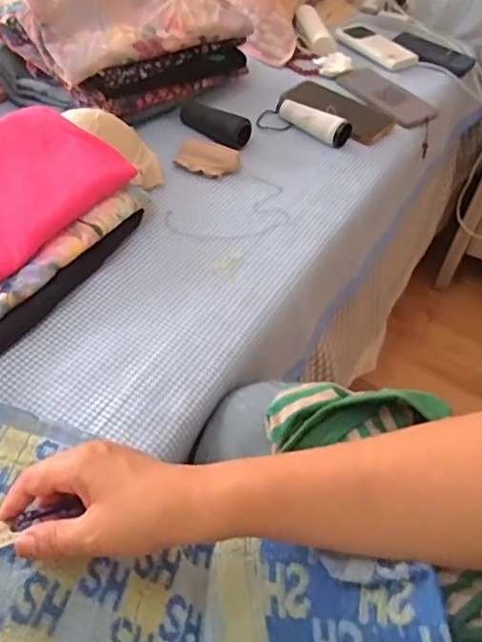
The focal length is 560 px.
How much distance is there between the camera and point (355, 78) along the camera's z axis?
2.969 ft

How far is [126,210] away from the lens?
0.58m

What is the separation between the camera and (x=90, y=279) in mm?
554

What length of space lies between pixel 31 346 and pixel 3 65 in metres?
0.46

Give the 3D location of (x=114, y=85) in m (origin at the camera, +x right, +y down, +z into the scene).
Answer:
(-0.161, -0.302, 0.683)

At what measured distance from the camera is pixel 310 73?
907 mm

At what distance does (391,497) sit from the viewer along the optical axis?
346 millimetres

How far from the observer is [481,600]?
37.0 cm

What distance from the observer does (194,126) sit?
76.5 centimetres

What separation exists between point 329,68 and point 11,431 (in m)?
0.78

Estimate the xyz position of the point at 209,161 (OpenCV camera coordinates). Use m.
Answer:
(-0.041, -0.202, 0.695)

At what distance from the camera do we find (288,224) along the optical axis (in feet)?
2.17

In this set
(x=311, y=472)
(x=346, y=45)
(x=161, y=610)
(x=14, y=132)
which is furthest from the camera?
(x=346, y=45)

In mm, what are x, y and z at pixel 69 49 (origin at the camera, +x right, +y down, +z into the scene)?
(-221, -350, 677)

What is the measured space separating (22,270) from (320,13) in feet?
2.75

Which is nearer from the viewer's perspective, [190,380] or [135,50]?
[190,380]

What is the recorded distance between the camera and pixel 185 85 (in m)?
0.76

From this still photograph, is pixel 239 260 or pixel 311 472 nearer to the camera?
pixel 311 472

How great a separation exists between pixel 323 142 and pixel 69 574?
0.62 meters

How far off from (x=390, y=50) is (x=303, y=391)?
2.424ft

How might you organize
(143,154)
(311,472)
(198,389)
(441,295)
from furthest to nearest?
(441,295)
(143,154)
(198,389)
(311,472)

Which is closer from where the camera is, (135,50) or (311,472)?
(311,472)

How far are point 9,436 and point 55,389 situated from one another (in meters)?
0.06
